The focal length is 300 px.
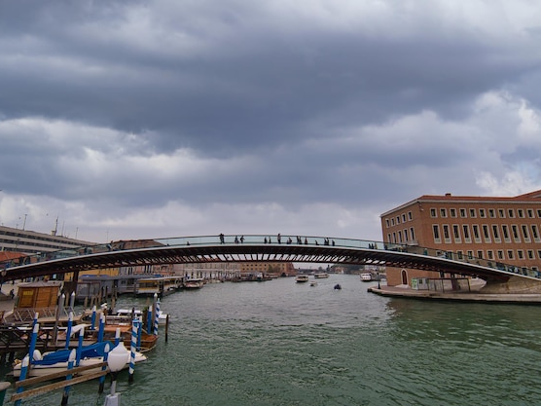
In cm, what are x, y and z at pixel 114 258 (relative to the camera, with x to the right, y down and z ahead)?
(-1666, 593, 3271)

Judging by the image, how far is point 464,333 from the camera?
1918cm

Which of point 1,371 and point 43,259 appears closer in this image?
point 1,371

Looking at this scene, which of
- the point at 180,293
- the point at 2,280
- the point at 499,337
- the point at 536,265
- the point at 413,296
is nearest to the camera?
the point at 499,337

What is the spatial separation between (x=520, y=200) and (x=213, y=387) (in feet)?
190

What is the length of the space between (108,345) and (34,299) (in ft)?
47.9

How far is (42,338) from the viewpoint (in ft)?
55.2

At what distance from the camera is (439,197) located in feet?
160

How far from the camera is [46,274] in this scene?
33.1 m

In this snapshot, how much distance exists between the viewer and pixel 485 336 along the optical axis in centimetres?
1815

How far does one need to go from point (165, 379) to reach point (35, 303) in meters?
16.5

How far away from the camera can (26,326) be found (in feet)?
55.9

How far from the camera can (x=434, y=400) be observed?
998 centimetres

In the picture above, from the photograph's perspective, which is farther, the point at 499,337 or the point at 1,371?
the point at 499,337

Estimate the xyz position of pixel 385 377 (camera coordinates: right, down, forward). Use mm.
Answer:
(4720, 7117, 12244)

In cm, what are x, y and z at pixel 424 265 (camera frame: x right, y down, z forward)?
(1893, 764, 3663)

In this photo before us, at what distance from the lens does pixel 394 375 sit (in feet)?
40.7

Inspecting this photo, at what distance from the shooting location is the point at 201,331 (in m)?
22.8

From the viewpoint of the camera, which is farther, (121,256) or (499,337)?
(121,256)

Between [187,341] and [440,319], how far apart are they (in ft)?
64.2

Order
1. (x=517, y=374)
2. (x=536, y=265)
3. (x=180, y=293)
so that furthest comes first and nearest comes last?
(x=180, y=293)
(x=536, y=265)
(x=517, y=374)

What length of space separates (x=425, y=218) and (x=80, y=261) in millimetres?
46231

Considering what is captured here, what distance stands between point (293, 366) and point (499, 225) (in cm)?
4906
